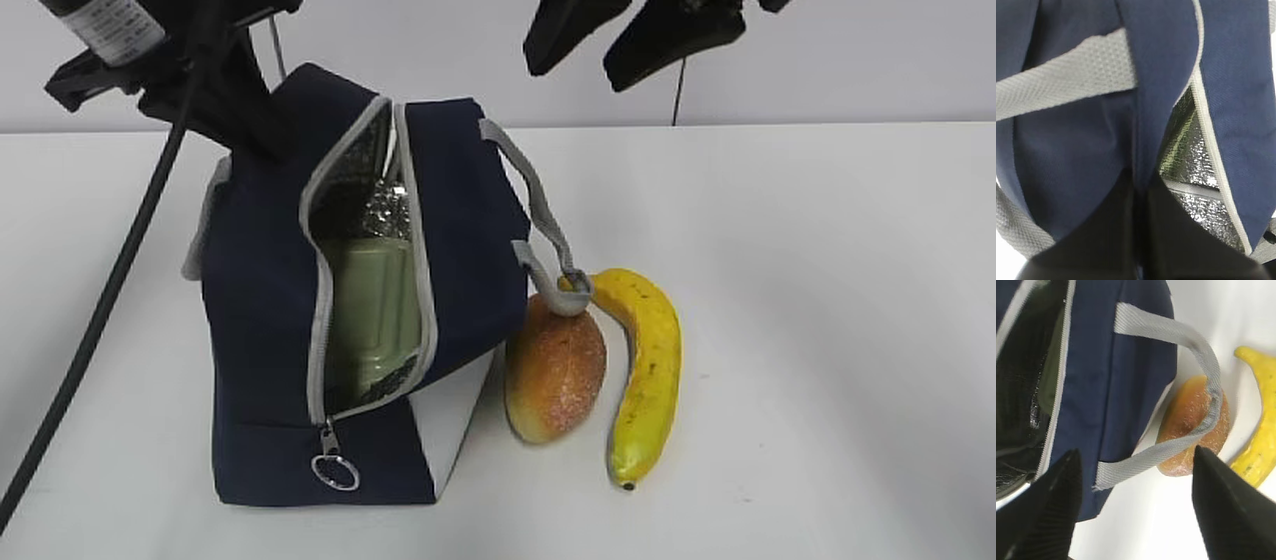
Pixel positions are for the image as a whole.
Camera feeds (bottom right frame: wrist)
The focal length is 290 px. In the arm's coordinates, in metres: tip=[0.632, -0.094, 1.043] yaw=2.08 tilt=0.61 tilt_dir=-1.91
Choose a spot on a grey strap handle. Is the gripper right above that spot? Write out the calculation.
Grey strap handle: pixel (1212, 373)
Going straight down, the gripper lands at: (1210, 435)
Error right in the picture ~ 0.010 m
Error up in the picture ~ 0.059 m
Picture right, in the arm's axes = (cos(yaw), sin(yaw)) = (cos(2.08), sin(2.08)) = (-0.487, 0.873)
Picture up, in the arm's axes = (-sin(yaw), cos(yaw)) = (-0.873, -0.487)
Move = error right * picture right + error up * picture up = 0.010 * (-0.487, 0.873) + 0.059 * (-0.873, -0.487) = (-0.056, -0.020) m
Goal = tip + move = (0.632, -0.094) + (-0.056, -0.020) = (0.576, -0.114) m
Length of the move = sqrt((-0.056)**2 + (-0.020)**2) = 0.059 m
Lined up (within 0.02 m)? 0.059 >= 0.02, so no
